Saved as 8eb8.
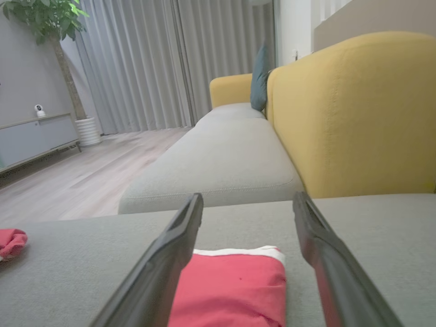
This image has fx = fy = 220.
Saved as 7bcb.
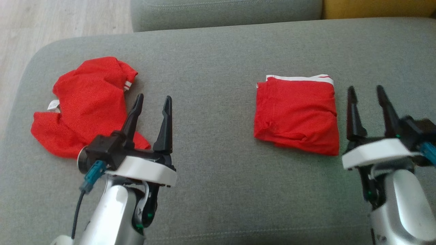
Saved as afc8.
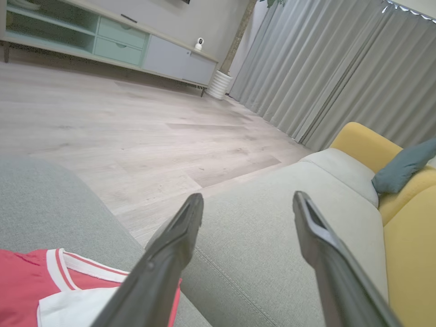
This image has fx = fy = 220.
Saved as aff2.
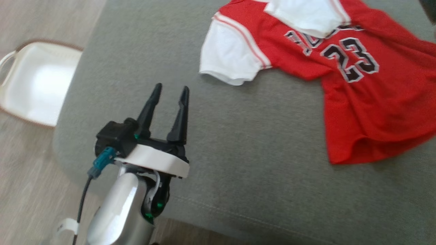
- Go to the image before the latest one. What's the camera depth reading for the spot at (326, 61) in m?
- I'd say 3.10 meters.
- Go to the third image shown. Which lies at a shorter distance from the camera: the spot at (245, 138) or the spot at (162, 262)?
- The spot at (162, 262), it seems.
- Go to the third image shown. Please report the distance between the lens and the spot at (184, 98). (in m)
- That's 2.70 meters.
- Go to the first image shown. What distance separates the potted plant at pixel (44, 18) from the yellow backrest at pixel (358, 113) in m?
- I get 3.77 meters.
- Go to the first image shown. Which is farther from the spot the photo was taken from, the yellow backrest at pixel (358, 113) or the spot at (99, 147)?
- The spot at (99, 147) is further.
